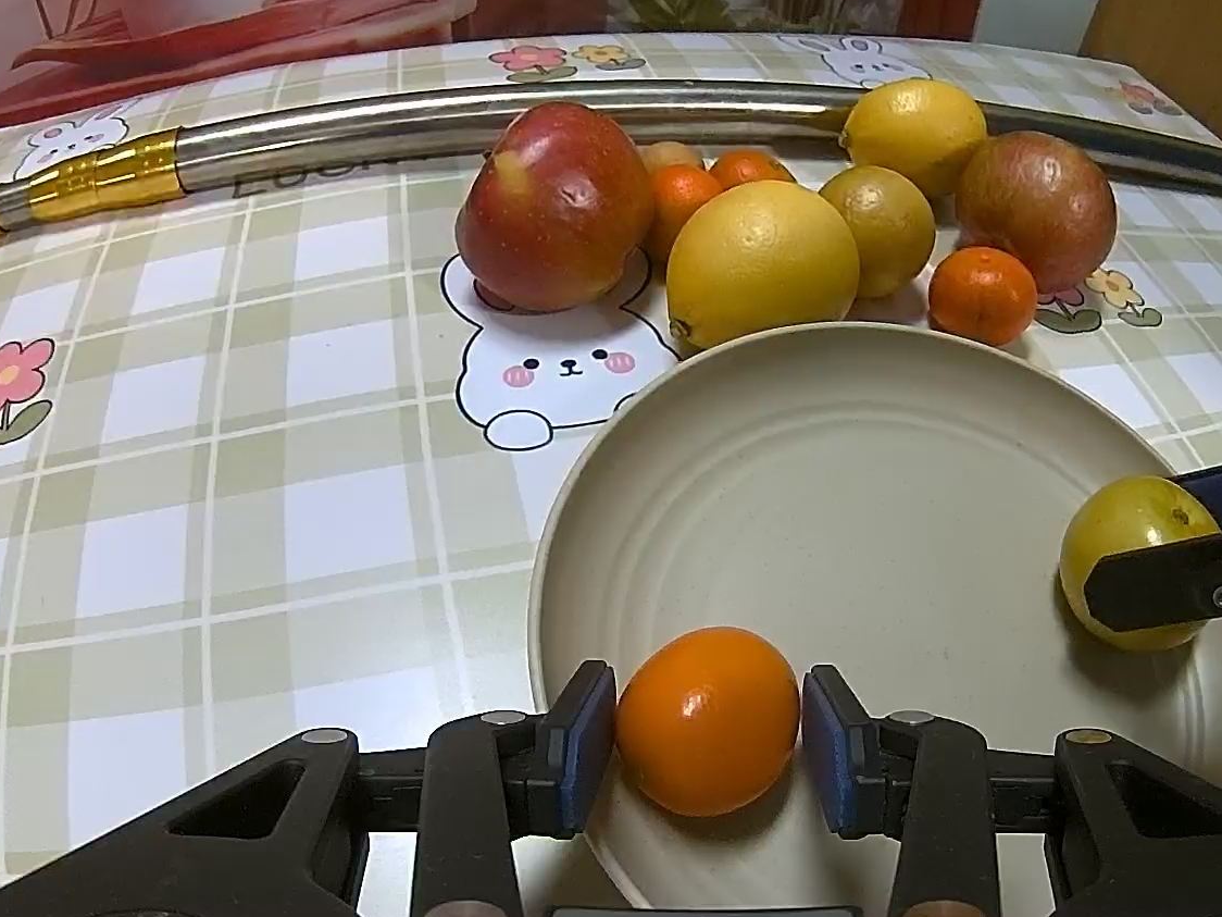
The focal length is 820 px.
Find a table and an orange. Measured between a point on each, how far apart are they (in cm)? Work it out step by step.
Table: pixel (176, 540), depth ≈ 18.8 cm
Orange: pixel (709, 721), depth ≈ 13.9 cm
Gap across the image ≈ 14.7 cm
Depth gap = 18.8 - 13.9 = 4.9 cm
Total distance = √(gap across the image² + depth gap²) = √(14.7² + 4.9²) = 15.5 cm
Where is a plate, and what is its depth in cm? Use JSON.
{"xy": [861, 453], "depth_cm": 23.1}
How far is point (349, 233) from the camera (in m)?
0.27
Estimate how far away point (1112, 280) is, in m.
0.33
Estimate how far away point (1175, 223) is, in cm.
38.0
